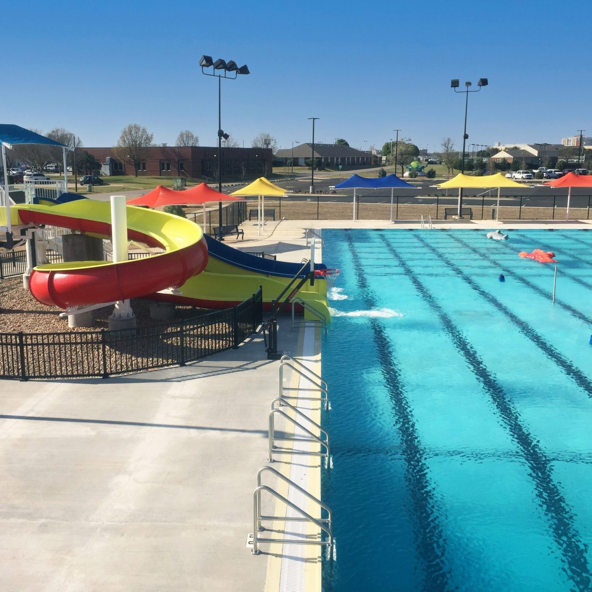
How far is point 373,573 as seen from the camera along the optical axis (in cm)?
684

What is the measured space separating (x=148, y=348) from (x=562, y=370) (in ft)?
28.4

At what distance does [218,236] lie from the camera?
1177 inches

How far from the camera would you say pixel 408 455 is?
949 centimetres

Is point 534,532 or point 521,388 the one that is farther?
point 521,388

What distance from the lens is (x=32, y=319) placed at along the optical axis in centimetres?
1559

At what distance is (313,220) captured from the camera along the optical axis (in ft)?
130

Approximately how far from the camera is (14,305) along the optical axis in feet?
55.6

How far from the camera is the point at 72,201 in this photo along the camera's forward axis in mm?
18203

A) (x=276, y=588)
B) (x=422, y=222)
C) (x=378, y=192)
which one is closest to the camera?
(x=276, y=588)

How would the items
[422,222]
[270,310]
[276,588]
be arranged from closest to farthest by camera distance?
[276,588] < [270,310] < [422,222]

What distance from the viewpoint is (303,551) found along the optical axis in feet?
22.0

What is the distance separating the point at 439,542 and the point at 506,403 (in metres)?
4.71

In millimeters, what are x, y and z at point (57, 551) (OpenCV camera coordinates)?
(-2474, 2646, 6598)

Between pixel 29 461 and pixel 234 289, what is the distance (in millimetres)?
8231

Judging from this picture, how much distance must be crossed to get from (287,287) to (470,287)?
8609mm

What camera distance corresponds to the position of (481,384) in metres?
12.4

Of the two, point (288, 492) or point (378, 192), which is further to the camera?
point (378, 192)

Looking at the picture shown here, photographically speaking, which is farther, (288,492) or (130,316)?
(130,316)

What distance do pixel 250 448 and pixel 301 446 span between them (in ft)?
2.39

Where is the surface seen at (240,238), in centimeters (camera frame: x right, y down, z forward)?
(-272, -278, 3106)

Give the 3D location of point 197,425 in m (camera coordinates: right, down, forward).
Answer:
(-1.51, 1.98, 9.75)

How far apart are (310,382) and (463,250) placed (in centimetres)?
1848
